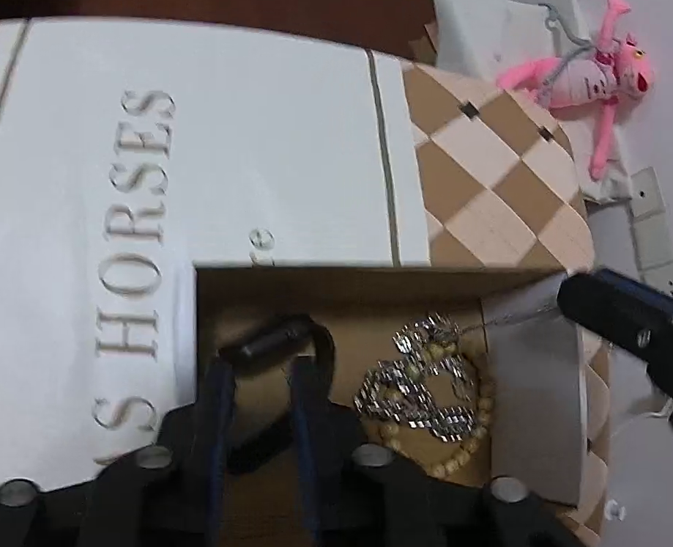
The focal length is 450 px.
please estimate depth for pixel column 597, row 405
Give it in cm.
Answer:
Roughly 29.1 cm.
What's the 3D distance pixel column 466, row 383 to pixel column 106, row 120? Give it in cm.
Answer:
Roughly 24.8 cm in a straight line.
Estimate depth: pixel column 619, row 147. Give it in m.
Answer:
It's roughly 0.721 m from the lens.
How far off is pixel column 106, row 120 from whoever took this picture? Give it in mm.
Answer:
207 mm from the camera.
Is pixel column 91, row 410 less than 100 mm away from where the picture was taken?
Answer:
nope
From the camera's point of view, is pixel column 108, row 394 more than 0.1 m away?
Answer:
yep
